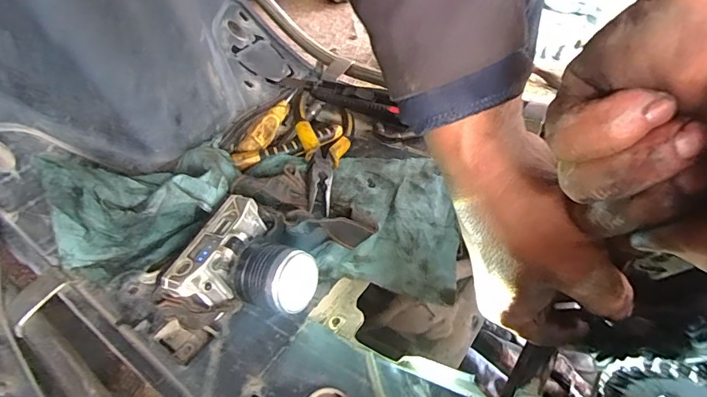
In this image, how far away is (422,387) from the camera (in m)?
0.219

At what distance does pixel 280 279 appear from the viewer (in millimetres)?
275

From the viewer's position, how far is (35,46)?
363 millimetres

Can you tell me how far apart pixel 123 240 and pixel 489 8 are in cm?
31.9

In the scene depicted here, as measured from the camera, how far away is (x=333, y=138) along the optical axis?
441 mm

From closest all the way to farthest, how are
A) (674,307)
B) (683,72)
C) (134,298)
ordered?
(683,72) → (674,307) → (134,298)

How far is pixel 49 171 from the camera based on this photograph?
33.4 centimetres

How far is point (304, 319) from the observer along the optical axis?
30.2 centimetres

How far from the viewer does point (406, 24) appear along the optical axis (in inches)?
7.95

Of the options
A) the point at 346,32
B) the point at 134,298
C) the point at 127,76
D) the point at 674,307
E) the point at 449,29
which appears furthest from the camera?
the point at 346,32

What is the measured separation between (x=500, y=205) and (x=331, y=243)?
172 millimetres

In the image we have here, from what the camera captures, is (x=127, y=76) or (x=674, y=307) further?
(x=127, y=76)

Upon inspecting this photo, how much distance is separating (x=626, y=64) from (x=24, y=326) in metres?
0.416

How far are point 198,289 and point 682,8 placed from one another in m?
0.280

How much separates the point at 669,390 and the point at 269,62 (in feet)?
1.677

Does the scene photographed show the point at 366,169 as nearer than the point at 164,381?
No

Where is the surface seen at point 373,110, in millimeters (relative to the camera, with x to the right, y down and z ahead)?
(22, -99, 486)

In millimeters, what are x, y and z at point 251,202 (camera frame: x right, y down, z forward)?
(-75, 3, 319)

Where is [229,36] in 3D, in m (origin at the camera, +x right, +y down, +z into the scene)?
(-0.157, -0.206, 0.552)

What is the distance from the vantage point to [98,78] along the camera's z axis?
1.265 feet

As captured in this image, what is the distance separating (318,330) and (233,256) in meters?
0.077

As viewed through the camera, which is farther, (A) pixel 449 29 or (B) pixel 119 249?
(B) pixel 119 249

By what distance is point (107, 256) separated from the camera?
0.346 m
